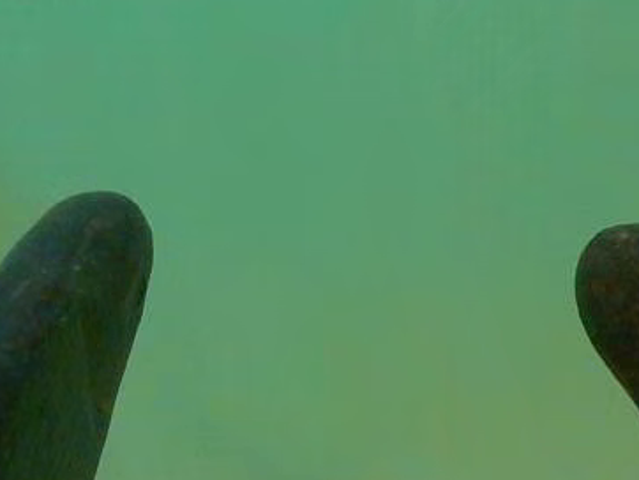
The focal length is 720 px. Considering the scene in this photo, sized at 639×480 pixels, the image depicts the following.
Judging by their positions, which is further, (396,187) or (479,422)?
(479,422)

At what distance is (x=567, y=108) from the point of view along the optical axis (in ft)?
0.72

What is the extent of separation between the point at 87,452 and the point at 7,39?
7.26 inches

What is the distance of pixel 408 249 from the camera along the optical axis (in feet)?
0.82

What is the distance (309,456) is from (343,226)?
11.3 centimetres

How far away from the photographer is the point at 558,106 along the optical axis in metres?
0.22

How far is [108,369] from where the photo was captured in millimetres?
82

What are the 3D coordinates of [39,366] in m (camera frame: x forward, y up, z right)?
(0.065, -0.011, -0.025)

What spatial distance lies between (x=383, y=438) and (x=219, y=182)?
0.13 metres

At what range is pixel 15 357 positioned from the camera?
0.06 m

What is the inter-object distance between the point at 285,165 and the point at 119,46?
0.212 ft

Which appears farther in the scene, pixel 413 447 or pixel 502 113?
pixel 413 447

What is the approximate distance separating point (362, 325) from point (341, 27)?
11.1 cm

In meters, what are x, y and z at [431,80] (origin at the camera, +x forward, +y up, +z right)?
(0.219, 0.050, 0.035)

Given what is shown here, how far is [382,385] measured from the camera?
0.28 m

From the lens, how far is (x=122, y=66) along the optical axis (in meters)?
0.23

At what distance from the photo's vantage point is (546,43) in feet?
0.69

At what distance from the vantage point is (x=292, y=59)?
0.719ft

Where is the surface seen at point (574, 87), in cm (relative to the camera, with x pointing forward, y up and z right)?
(21.6, 4.7, 7.8)

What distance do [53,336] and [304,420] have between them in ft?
0.78
